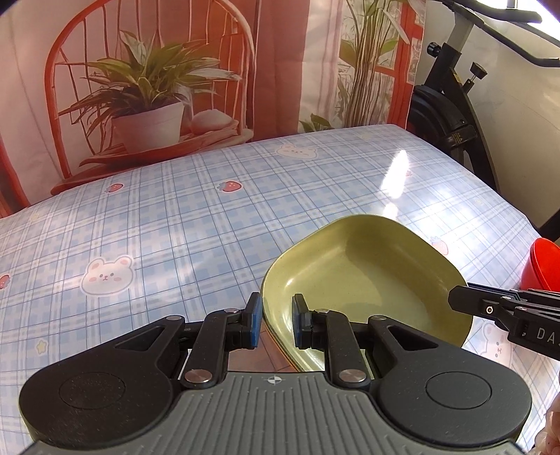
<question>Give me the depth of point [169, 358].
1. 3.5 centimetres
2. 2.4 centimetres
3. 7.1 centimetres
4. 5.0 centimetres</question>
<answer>3</answer>
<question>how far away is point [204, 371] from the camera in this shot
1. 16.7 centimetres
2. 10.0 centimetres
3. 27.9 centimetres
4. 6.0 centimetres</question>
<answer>4</answer>
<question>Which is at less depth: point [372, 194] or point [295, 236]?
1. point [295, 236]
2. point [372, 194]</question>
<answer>1</answer>
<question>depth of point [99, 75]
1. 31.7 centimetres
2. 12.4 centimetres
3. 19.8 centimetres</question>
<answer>1</answer>
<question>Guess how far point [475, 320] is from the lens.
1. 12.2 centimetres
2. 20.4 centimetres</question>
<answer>2</answer>
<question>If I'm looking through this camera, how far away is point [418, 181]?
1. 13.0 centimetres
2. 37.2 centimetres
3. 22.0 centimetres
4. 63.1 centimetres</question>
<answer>2</answer>
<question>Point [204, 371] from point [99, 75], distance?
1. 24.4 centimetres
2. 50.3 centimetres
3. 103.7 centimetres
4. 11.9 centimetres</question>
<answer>2</answer>
